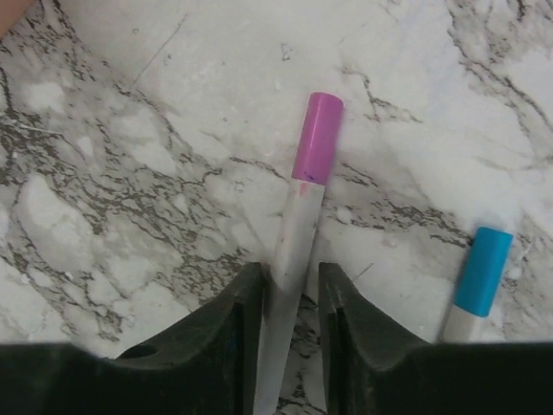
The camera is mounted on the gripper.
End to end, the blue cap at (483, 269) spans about 31 millimeters.
